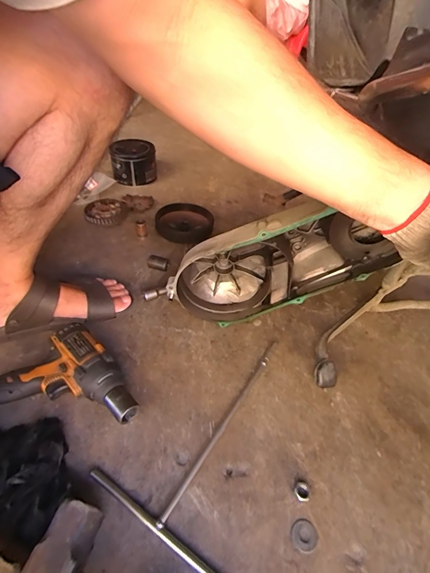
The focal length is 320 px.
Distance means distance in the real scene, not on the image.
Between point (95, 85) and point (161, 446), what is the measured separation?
0.418 metres

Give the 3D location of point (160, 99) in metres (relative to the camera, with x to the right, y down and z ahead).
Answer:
(-0.045, -0.154, 0.259)

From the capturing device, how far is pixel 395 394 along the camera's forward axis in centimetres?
48.8

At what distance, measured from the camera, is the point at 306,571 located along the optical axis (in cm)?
33.1

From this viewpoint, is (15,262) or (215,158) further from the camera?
(215,158)

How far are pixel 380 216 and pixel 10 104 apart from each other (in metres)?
0.346

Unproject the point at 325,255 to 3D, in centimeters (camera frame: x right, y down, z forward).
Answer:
(17.5, -5.0, 50.1)

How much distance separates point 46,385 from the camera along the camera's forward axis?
0.418 m

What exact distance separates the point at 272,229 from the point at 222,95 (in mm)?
201

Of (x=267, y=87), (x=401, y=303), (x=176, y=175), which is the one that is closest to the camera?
(x=267, y=87)

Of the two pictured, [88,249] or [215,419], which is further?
[88,249]

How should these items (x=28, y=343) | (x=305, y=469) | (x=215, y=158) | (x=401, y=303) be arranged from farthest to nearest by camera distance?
(x=215, y=158) > (x=401, y=303) > (x=28, y=343) > (x=305, y=469)

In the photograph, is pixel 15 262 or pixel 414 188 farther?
pixel 15 262

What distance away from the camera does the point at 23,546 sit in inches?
11.76

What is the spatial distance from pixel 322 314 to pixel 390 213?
1.165 ft

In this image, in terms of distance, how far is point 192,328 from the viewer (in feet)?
1.823

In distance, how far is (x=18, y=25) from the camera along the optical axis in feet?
0.859

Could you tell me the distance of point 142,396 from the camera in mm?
458

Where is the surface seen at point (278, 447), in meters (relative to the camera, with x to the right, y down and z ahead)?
(0.084, 0.214, 0.418)

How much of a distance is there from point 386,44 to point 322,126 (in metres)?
0.701

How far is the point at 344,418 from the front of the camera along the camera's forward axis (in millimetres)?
454

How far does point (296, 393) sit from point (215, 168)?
81.2 cm

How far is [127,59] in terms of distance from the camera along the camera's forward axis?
0.231 metres
